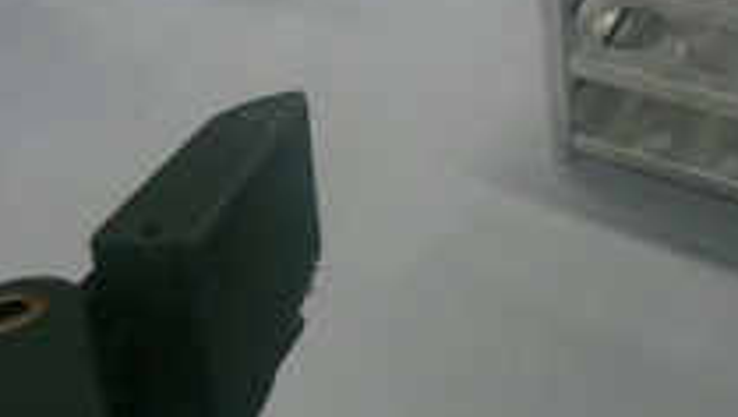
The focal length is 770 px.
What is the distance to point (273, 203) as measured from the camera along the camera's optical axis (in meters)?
0.089

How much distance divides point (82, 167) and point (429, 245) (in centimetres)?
12.0

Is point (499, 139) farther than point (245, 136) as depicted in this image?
Yes

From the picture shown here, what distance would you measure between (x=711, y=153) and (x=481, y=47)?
0.092 metres

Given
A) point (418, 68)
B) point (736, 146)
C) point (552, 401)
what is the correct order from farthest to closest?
point (418, 68)
point (736, 146)
point (552, 401)

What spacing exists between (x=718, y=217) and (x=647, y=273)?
0.028 m

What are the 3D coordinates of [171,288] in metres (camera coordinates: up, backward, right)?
(-0.007, -0.074, -0.017)

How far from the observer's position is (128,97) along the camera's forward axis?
28.4 cm

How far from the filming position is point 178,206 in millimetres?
78

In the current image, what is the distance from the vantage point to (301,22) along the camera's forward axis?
291mm

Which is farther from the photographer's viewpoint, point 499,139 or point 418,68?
point 418,68

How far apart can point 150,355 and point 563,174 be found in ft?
0.537

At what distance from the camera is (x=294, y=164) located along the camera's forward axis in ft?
0.309

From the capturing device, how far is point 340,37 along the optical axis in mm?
282

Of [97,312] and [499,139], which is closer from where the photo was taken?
[97,312]

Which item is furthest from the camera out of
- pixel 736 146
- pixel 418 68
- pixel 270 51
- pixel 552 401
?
pixel 270 51

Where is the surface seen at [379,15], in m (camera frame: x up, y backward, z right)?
(0.072, -0.285, 0.004)

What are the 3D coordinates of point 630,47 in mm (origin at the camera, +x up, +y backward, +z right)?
(41, -188, 67)

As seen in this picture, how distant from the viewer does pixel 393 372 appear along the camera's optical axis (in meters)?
0.195

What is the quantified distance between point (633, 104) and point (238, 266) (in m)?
0.168

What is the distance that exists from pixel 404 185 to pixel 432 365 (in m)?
0.060

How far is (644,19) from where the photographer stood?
18.7cm

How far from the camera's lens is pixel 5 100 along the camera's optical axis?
0.297m
